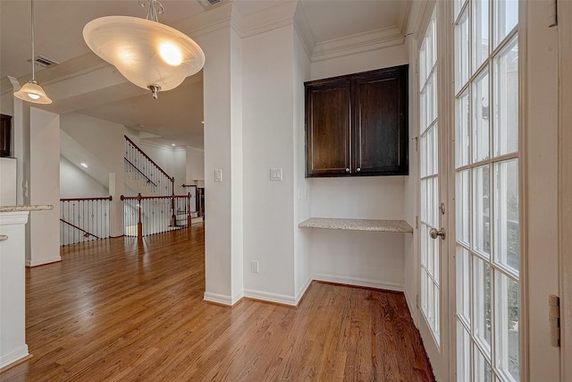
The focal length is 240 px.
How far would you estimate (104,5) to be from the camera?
219 centimetres

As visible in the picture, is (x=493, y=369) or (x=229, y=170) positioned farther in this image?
(x=229, y=170)

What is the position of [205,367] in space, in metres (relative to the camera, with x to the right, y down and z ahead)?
(-0.52, 1.14, 1.52)

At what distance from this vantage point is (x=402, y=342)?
1752mm

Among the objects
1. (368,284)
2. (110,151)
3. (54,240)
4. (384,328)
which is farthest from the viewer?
(110,151)

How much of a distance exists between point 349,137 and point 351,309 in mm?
1699

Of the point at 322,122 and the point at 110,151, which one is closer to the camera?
the point at 322,122

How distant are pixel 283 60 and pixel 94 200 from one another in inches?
244

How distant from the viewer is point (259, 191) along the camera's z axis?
2.42 m

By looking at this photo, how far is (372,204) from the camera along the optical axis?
271cm

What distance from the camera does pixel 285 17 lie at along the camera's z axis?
2242 millimetres

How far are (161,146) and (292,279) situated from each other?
862 cm

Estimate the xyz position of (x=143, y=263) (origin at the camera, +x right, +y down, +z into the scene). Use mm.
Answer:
(-2257, 1146, 3723)

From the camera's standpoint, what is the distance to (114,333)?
1.87 metres

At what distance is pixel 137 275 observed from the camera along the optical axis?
126 inches

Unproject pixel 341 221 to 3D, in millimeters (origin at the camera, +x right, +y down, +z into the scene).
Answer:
(622, 338, 2619)

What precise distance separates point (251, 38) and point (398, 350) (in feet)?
9.91

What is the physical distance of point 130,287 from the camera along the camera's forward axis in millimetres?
2777

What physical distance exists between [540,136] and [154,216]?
8.44 m

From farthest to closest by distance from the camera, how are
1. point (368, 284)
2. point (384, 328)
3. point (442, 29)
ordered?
point (368, 284) > point (384, 328) > point (442, 29)

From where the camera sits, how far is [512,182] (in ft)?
2.33

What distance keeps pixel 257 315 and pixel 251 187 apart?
1.21 metres

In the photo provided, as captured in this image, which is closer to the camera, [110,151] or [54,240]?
[54,240]
